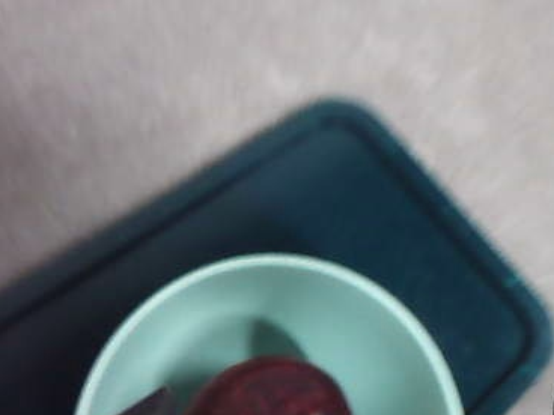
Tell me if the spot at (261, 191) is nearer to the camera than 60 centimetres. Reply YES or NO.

YES

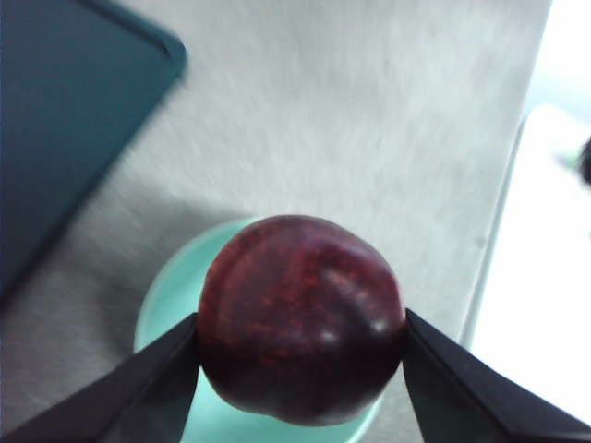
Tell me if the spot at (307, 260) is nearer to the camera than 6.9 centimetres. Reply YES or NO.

NO

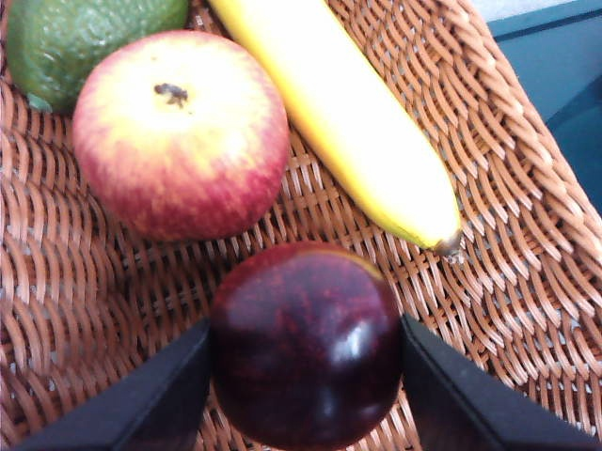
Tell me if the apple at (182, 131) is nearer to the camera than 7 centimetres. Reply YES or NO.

NO

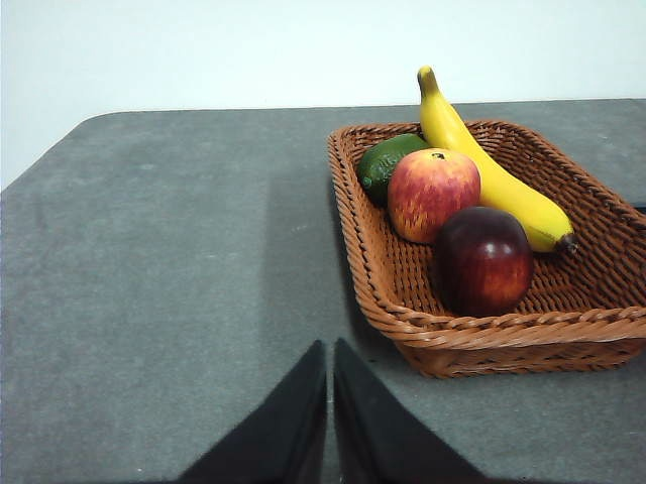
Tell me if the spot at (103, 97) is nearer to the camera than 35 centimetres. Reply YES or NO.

NO

